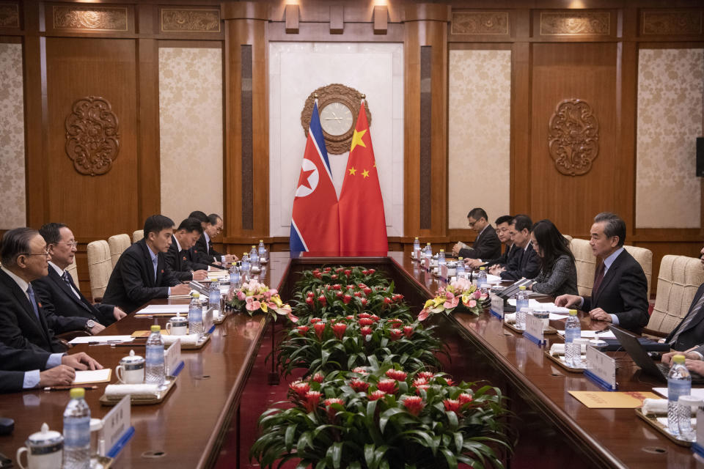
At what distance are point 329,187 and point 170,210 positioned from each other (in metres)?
1.85

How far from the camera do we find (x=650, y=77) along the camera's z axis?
8.02 m

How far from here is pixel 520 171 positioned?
319 inches

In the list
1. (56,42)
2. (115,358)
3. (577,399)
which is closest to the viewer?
(577,399)

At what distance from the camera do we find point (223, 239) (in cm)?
784

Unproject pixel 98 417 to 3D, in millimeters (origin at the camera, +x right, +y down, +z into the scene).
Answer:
(-661, 477, 1814)

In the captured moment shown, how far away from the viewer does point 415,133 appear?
787cm

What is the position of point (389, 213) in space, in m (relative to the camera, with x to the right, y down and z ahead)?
(0.43, -0.24, 8.07)

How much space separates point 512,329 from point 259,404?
166 cm

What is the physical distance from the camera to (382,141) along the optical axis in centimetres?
805

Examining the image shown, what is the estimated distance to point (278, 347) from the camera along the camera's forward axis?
4.21m

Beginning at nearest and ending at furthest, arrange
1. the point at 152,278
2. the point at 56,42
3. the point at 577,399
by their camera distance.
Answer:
the point at 577,399, the point at 152,278, the point at 56,42

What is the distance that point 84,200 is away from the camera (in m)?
7.90

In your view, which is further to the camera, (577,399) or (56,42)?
(56,42)

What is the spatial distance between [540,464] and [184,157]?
21.2 feet

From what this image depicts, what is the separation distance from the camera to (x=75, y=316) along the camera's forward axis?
3.76 metres

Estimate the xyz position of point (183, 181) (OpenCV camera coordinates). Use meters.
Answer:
(-1.93, -0.61, 8.00)

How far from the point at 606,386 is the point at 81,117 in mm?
7134

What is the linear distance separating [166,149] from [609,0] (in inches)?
210

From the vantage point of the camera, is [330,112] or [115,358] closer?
[115,358]

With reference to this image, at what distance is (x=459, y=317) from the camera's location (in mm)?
3510

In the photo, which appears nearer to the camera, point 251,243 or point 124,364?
point 124,364

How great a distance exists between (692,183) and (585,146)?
1326 mm
